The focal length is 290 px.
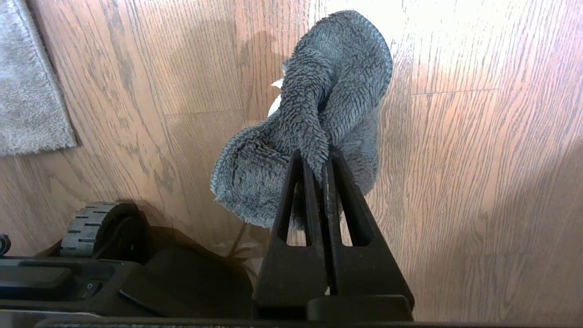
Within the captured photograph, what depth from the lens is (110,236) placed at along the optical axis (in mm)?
445

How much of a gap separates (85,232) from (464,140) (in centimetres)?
57.8

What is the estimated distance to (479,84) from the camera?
41.1 centimetres

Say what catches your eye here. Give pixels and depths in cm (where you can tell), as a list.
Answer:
- fluffy dark grey cloth [319, 100]
- wheel [84, 228]: 42.2 cm

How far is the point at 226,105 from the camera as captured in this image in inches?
17.28

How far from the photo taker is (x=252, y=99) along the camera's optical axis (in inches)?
17.06

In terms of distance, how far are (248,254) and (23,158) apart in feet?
1.36

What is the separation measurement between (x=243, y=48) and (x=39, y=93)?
32.1 centimetres

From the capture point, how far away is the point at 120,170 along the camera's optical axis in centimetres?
49.2

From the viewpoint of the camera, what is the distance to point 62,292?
0.33m

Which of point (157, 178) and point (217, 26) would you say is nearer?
point (217, 26)

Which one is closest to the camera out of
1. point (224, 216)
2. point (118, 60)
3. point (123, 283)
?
point (123, 283)

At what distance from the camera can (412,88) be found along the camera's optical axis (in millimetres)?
416

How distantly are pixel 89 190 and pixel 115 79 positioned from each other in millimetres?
212

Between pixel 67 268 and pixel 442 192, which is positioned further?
pixel 442 192

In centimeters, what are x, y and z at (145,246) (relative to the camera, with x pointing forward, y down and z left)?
(53.0, 14.7, 26.5)

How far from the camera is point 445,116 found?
430mm

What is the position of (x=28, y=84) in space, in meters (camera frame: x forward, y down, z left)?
(0.434, -0.121, 0.393)
